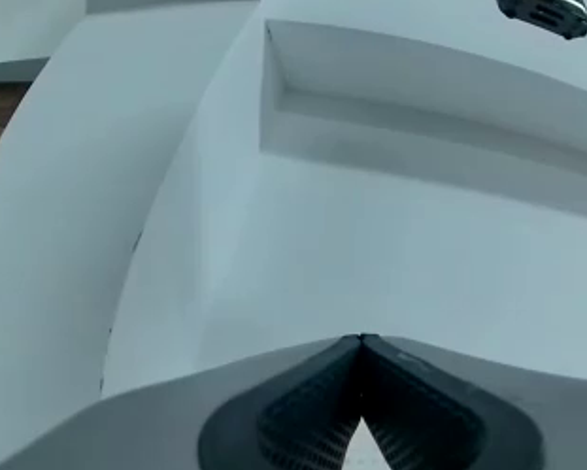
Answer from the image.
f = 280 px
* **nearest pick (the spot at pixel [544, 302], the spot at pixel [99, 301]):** The spot at pixel [99, 301].
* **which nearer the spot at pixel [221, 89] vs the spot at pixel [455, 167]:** The spot at pixel [221, 89].
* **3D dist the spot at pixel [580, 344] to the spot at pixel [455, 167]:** 38.7 centimeters.
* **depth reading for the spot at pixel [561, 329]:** 33.6 centimeters.
